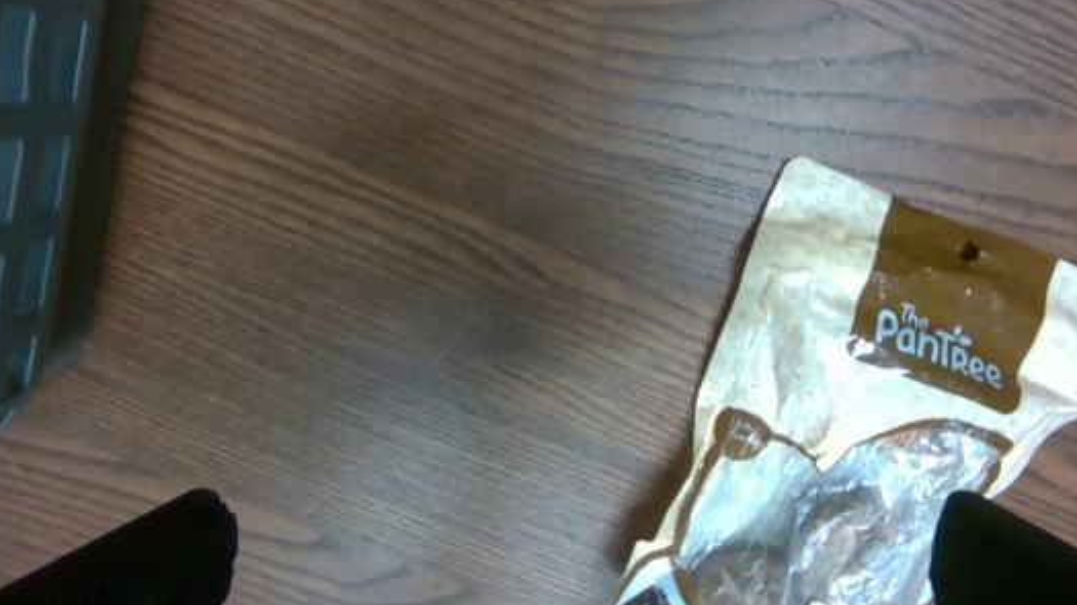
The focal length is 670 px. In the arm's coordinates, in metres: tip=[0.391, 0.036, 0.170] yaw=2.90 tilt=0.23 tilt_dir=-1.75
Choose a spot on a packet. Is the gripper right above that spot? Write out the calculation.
Packet: pixel (924, 343)
Going straight down, the gripper lands at: (577, 280)
Offset right in the image ≈ 0.130 m
Offset up in the image ≈ -0.017 m
Image right, in the arm's axes = (cos(yaw), sin(yaw)) = (cos(2.90), sin(2.90)) = (-0.971, 0.239)
Image up, in the arm's axes = (-sin(yaw), cos(yaw)) = (-0.239, -0.971)
Move = offset right * image right + offset up * image up = 0.130 * (-0.971, 0.239) + (-0.017) * (-0.239, -0.971) = (-0.122, 0.048) m
Target = tip + move = (0.391, 0.036) + (-0.122, 0.048) = (0.269, 0.084) m
Distance to move = sqrt((-0.122)^2 + 0.048^2) = 0.131 m
Lined up (within 0.02 m)? 0.131 >= 0.02, so no
